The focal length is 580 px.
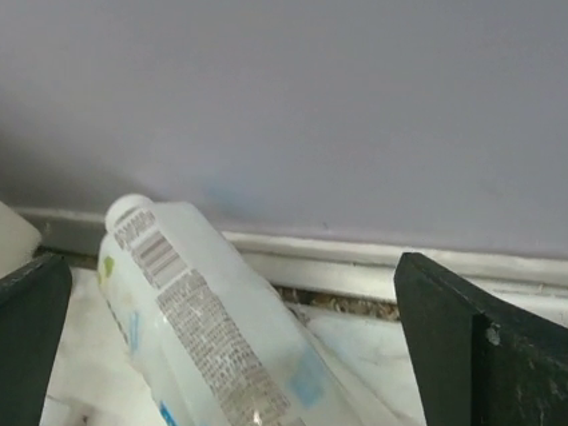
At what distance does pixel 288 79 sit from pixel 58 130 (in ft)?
0.501

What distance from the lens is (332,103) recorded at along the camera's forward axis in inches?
7.20

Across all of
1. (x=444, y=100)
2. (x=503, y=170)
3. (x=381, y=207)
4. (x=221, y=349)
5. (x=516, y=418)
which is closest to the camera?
(x=516, y=418)

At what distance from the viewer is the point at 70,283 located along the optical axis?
0.150 metres

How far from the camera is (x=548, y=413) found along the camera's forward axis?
0.076 meters

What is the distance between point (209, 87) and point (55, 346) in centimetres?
10.1

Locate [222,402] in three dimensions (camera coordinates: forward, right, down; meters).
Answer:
(0.201, -0.021, 0.065)

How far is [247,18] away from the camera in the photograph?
0.159 m

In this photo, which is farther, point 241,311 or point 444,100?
point 241,311

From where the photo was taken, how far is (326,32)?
15.4cm

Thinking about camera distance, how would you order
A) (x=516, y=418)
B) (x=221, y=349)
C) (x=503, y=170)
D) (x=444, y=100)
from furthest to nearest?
1. (x=221, y=349)
2. (x=503, y=170)
3. (x=444, y=100)
4. (x=516, y=418)

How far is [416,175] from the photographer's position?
205 millimetres

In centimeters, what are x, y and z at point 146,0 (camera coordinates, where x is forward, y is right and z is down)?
(16.6, -4.1, -6.3)

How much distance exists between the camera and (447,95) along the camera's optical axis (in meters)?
0.162

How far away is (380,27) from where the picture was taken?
0.146 metres

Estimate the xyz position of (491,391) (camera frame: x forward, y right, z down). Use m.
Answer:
(0.094, 0.033, 0.028)

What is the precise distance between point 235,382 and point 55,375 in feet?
0.568

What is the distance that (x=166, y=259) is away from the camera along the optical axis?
236 millimetres

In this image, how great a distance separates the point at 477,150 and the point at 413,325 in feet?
0.227

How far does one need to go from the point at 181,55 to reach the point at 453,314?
0.123 meters

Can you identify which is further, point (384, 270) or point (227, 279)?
point (384, 270)

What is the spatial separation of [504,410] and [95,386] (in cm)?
26.3

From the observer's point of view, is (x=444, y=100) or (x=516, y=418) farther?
(x=444, y=100)
